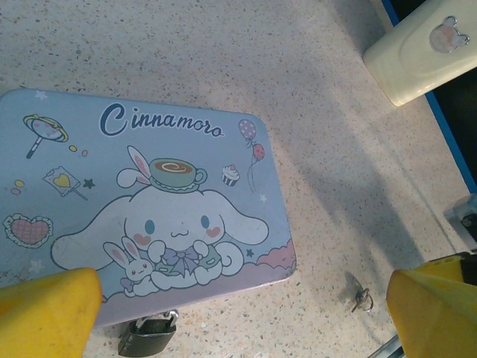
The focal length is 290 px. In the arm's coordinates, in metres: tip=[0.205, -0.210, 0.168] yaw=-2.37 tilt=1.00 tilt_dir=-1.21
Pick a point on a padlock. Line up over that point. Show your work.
Padlock: pixel (146, 337)
Spot straight below the gripper: (164, 291)
Error right in the image ~ 0.006 m (measured parallel to the ground, though from here the point appears left of the landing spot)
Error up in the image ~ -0.027 m
Image right, in the arm's axes = (cos(yaw), sin(yaw)) = (cos(-2.37), sin(-2.37)) = (-0.717, -0.697)
Image up, in the arm's axes = (-sin(yaw), cos(yaw)) = (0.697, -0.717)
Move = error right * image right + error up * image up = 0.006 * (-0.717, -0.697) + (-0.027) * (0.697, -0.717) = (-0.023, 0.015) m
Target = tip + move = (0.205, -0.210) + (-0.023, 0.015) = (0.182, -0.195) m
Distance to move = sqrt((-0.023)**2 + 0.015**2) = 0.027 m
Lined up before moving (within 0.02 m)? 0.027 >= 0.02, so no
